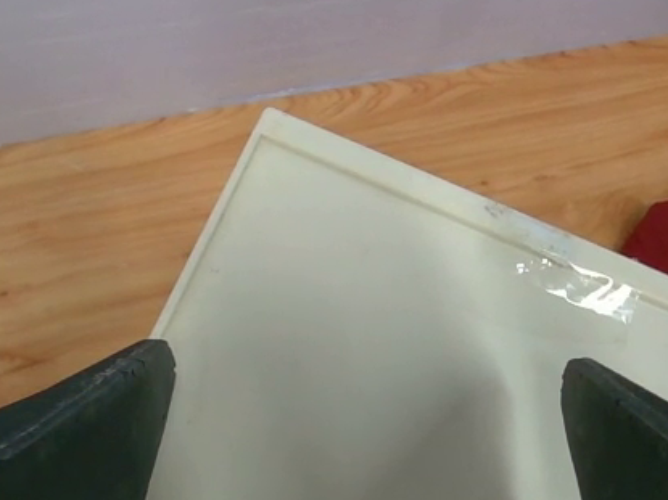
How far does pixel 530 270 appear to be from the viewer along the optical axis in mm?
180

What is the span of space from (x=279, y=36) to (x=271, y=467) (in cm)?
31.6

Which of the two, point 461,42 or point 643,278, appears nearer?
point 643,278

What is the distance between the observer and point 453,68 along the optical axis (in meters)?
0.514

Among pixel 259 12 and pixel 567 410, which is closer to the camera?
pixel 567 410

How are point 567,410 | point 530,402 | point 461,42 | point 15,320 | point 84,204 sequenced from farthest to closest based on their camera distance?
point 461,42
point 84,204
point 15,320
point 530,402
point 567,410

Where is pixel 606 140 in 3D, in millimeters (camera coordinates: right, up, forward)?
(204, 82, 515)

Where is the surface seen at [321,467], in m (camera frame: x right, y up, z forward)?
(-0.003, -0.050, 0.159)

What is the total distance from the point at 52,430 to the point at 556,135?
471 millimetres

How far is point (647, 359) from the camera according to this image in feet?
0.573

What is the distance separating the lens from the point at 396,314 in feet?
0.566

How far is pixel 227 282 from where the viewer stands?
0.170 meters

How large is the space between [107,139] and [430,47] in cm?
22.3

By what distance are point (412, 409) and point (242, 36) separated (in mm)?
302

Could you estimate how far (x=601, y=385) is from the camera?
121mm

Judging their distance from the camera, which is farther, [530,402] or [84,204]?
[84,204]

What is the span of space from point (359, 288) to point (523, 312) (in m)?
0.043

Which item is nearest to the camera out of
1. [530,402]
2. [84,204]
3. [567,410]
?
[567,410]

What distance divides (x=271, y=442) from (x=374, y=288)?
0.148ft

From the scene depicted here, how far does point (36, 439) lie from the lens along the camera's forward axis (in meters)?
0.092

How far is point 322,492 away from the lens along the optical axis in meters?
0.157

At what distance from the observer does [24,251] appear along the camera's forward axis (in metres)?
0.403

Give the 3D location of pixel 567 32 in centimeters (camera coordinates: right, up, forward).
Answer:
(17.7, 16.4, 52.2)
